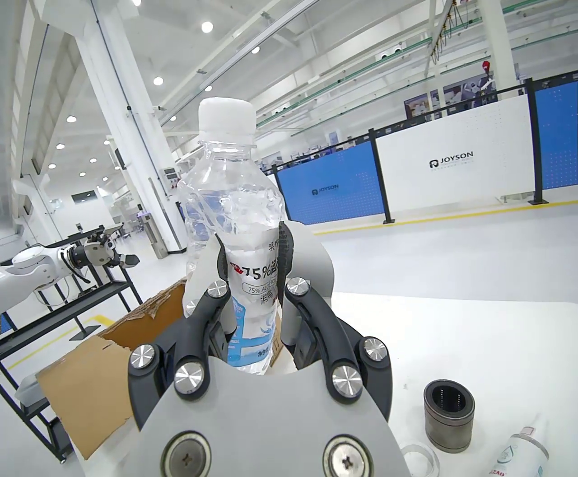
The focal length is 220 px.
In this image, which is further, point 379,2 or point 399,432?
point 379,2

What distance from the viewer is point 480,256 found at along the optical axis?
5.034ft

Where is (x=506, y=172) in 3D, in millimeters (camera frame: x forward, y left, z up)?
(1974, -2341, 609)

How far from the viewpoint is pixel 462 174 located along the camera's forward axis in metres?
2.197

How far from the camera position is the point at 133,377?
64 millimetres

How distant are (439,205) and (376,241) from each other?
0.944 metres

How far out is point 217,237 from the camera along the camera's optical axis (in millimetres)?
112

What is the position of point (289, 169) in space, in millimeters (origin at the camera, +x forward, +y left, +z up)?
(3305, -186, 959)

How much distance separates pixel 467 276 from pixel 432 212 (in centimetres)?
144.0

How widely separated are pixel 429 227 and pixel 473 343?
7.759 ft

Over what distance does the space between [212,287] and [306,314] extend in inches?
1.51

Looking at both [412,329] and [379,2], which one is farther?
[379,2]

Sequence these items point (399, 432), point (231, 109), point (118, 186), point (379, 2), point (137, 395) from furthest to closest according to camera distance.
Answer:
point (118, 186) > point (379, 2) > point (399, 432) > point (231, 109) > point (137, 395)

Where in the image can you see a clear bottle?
[230,190]

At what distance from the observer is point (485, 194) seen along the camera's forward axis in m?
2.148

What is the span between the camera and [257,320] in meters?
0.124

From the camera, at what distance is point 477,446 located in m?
0.215

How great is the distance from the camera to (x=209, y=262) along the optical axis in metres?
0.101
